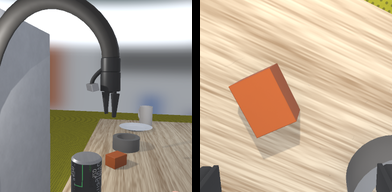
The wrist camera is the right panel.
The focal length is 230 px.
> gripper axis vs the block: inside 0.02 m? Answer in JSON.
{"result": false}
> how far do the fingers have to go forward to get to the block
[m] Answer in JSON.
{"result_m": 0.121}
